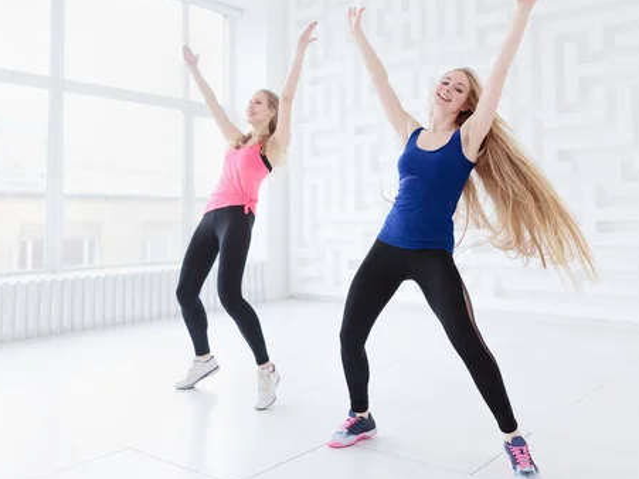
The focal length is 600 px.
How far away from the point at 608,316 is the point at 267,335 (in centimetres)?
199

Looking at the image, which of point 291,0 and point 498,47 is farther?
point 291,0

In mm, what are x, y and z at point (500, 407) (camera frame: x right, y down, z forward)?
(464, 429, 1542)

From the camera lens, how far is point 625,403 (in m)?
2.16

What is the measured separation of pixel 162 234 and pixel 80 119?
3.37ft

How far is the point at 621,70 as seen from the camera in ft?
11.3

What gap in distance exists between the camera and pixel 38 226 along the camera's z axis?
3.73 m

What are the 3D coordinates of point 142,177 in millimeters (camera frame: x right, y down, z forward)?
(-1301, -453, 4354)

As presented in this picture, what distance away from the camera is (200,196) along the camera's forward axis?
15.6 feet

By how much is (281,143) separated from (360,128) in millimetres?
2305

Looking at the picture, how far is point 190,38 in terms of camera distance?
15.3 feet

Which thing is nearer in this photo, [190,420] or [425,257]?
[425,257]

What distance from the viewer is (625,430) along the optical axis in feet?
6.16

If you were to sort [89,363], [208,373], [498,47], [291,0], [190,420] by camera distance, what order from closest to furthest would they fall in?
[190,420]
[208,373]
[89,363]
[498,47]
[291,0]

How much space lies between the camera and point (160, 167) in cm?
448

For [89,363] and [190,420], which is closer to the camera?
[190,420]

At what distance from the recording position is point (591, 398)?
2.20m

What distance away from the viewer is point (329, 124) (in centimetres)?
465

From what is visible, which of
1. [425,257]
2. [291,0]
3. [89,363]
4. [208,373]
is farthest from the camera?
[291,0]

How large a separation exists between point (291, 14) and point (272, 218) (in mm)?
1724

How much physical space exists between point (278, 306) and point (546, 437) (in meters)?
2.86

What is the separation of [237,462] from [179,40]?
3745 millimetres

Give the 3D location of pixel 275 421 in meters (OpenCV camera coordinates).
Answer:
(-0.14, 0.59, 1.95)
